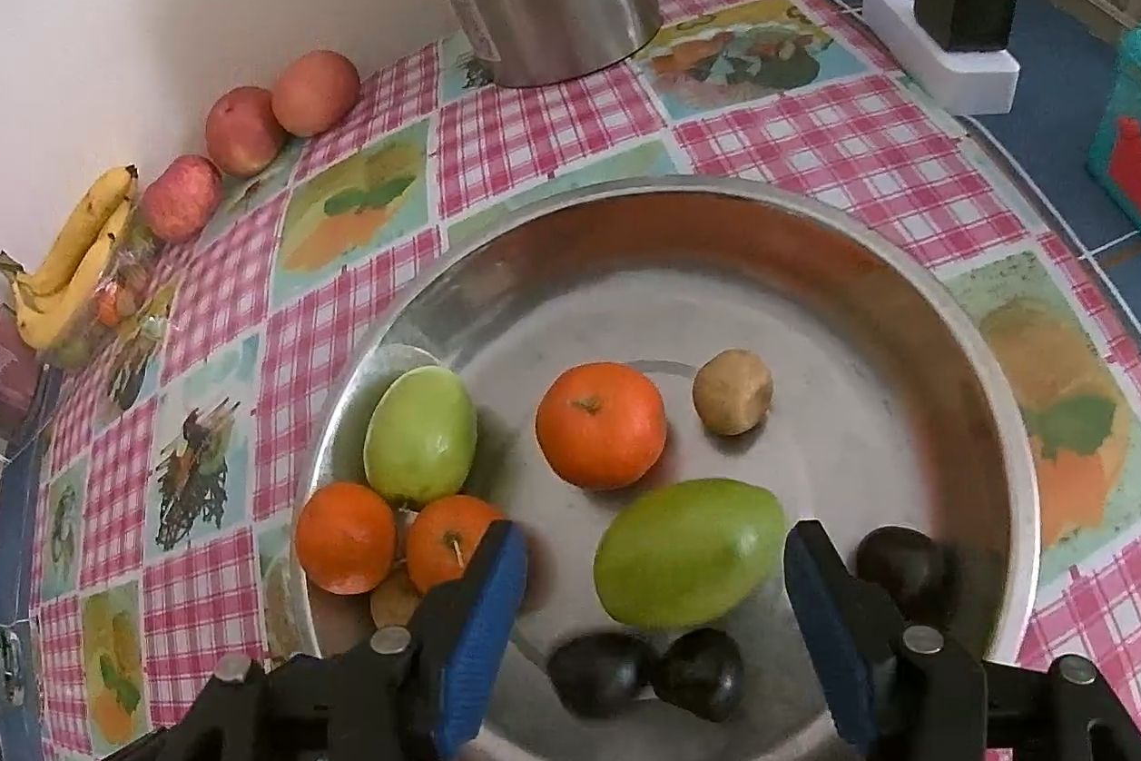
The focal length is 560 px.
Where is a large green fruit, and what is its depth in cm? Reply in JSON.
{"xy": [691, 546], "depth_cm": 13.4}
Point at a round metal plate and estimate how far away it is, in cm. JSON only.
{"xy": [892, 419], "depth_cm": 16.3}
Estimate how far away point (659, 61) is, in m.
0.282
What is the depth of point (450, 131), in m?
0.291
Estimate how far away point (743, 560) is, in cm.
13.3
